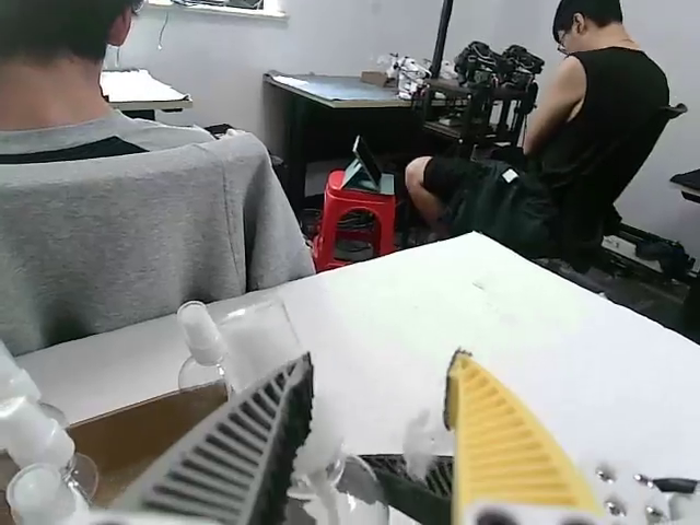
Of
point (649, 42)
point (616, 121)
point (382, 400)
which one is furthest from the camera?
point (649, 42)

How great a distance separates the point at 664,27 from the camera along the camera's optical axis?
215.6cm

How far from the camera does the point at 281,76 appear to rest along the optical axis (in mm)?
2340

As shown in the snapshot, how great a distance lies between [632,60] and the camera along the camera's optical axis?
1322mm

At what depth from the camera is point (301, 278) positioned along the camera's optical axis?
69.3cm

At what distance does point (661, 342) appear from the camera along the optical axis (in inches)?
24.40

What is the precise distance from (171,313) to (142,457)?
0.713 feet

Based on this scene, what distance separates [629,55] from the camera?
1.325 metres

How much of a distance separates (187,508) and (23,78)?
540 millimetres

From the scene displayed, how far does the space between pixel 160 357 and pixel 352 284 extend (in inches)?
10.09

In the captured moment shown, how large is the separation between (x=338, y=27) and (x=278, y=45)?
1.103ft

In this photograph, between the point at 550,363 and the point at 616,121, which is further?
the point at 616,121

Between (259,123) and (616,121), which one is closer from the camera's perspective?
(616,121)

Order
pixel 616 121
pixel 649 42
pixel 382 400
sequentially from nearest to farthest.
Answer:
pixel 382 400, pixel 616 121, pixel 649 42

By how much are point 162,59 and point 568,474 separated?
91.84 inches

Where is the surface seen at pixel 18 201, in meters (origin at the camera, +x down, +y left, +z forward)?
(-0.054, 0.300, 0.444)

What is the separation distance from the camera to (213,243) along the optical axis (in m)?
0.598

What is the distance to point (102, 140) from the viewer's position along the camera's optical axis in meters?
0.520

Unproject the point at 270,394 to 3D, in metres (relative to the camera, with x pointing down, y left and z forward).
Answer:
(0.029, 0.018, 0.107)

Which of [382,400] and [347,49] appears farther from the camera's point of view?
[347,49]

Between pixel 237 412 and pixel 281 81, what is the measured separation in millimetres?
2256

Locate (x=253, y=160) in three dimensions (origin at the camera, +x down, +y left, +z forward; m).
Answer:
(-0.121, 0.118, 0.587)

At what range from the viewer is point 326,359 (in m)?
0.525
